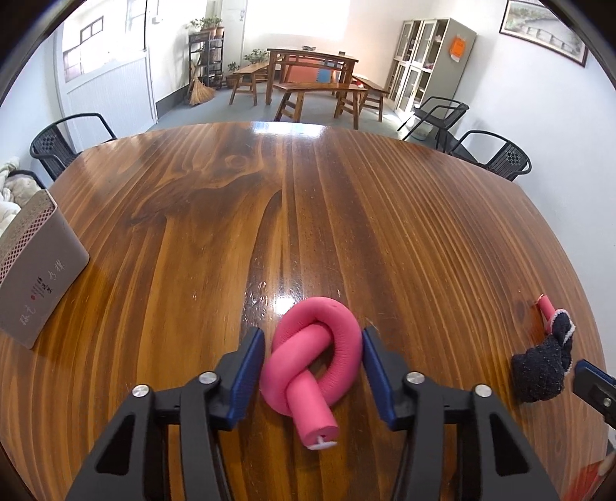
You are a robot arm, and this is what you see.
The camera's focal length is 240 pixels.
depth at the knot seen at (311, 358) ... 10.7 cm
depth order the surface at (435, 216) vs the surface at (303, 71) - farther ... The surface at (303, 71)
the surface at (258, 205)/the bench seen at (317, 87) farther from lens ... The bench seen at (317, 87)
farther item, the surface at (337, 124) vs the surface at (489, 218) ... The surface at (337, 124)
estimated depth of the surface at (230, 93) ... 252.8 cm
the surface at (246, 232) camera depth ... 16.6 cm
